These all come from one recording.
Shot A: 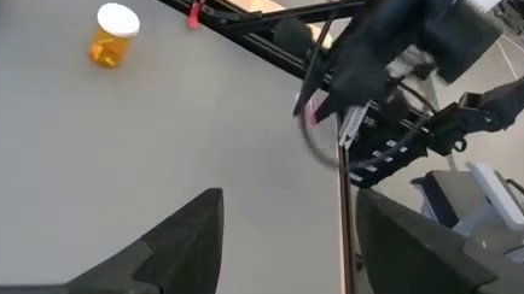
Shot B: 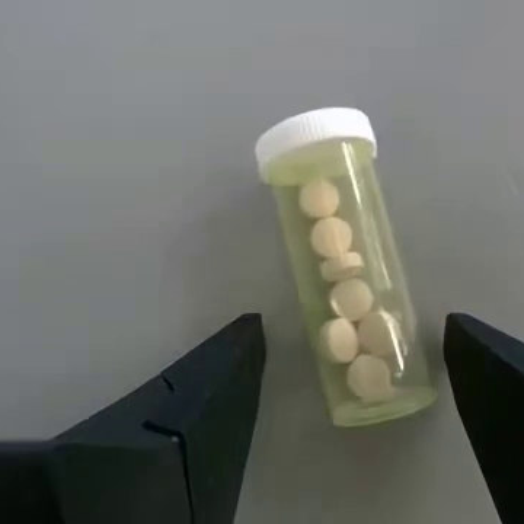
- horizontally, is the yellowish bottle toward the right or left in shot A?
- left
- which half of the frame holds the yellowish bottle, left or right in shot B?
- right
